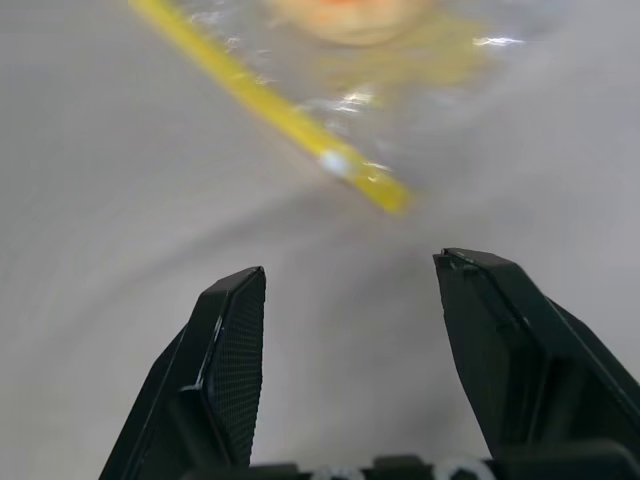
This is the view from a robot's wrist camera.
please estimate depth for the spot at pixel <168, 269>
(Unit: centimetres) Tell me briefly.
It's about 14.2 centimetres away.

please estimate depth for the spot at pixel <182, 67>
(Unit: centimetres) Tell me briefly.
It's about 17.0 centimetres away.

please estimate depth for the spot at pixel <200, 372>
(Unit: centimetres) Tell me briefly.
It's about 6.1 centimetres away.

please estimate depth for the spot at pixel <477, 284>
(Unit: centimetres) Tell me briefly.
It's about 7.5 centimetres away.

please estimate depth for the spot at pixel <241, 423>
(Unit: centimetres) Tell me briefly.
It's about 7.3 centimetres away.

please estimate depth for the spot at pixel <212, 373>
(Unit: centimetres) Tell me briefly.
It's about 6.3 centimetres away.

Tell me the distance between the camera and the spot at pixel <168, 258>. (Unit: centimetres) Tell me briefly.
Somewhere near 14.3 centimetres.

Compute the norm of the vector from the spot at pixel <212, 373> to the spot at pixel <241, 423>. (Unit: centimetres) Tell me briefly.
I'd say 1.6 centimetres.

